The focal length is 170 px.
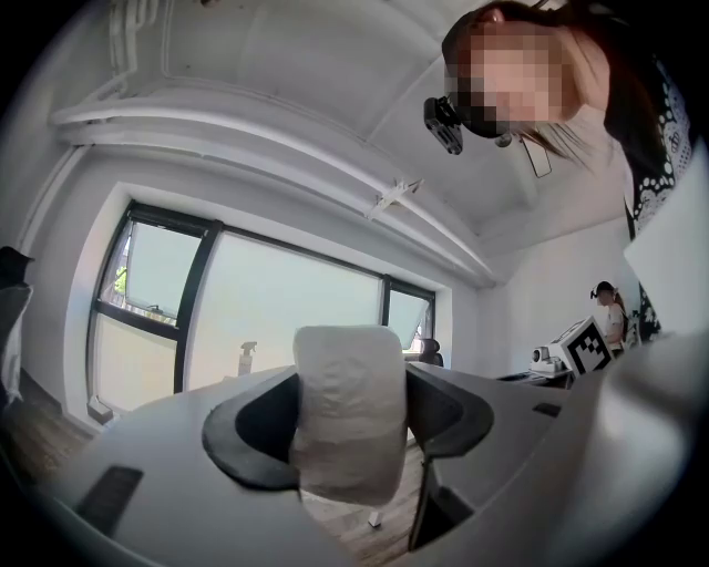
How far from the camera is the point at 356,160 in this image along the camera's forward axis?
2.626 ft

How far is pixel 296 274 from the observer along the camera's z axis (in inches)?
54.80

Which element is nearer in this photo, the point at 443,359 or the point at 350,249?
the point at 350,249

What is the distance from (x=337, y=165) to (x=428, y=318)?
6.625ft

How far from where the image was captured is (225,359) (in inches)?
38.76

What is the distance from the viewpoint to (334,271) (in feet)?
5.17

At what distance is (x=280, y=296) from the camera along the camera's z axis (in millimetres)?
1290

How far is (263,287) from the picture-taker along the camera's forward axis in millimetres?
1234

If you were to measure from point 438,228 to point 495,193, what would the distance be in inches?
63.89

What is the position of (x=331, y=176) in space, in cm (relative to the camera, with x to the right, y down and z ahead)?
(-11.9, -65.9, 91.8)

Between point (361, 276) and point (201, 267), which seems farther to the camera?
point (361, 276)

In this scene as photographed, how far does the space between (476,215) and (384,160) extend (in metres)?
1.78

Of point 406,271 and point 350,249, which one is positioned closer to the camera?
point 350,249

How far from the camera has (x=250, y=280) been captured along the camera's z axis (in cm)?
119.6

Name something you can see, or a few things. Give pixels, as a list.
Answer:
- packet (349, 412)

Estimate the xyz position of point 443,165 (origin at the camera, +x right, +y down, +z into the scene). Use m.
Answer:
(1.108, -1.418, 1.599)

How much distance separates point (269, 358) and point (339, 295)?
80.9 cm

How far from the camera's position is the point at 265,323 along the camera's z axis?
118.8cm
